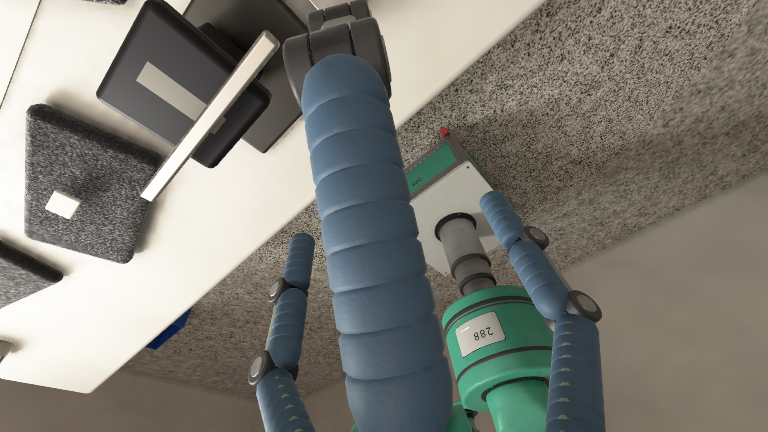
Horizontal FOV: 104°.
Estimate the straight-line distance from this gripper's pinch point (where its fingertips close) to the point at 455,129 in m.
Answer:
1.37

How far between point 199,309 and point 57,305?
1.42 metres

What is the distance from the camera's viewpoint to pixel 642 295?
1.86m

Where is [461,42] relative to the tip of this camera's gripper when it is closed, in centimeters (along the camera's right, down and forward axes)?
(13.4, -27.6, 35.0)

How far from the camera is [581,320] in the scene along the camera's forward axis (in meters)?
0.12

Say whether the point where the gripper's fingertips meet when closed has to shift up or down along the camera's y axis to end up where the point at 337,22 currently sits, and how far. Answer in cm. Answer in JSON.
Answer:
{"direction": "up", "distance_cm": 2.5}

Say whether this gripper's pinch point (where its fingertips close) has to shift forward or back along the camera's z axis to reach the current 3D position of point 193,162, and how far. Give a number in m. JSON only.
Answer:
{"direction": "forward", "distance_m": 0.452}

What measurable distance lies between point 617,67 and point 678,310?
4.613 feet

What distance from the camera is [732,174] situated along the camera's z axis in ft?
5.89

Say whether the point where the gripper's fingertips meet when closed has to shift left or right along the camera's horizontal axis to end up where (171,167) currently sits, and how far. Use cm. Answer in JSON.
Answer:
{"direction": "left", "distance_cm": 25.4}

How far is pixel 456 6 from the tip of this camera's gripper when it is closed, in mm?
460

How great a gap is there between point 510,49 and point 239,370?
3.28 m

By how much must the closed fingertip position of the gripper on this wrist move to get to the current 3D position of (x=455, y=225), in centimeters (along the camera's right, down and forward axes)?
(31.2, 6.5, 115.3)

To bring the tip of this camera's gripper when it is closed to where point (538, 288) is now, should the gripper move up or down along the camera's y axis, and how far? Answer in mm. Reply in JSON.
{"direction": "down", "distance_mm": 57}

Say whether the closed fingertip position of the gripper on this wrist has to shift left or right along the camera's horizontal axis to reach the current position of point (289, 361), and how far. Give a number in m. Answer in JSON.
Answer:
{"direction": "left", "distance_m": 0.043}

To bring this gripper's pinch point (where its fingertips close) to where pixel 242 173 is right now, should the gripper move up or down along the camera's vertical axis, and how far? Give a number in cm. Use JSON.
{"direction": "up", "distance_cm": 6.7}

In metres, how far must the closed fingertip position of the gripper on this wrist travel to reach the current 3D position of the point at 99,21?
0.58

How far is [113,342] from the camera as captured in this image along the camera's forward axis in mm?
1035

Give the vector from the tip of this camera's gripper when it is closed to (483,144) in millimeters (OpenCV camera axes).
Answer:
(494, -331, 1334)

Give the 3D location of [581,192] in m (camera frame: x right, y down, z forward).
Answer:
(1.156, -0.138, 1.779)
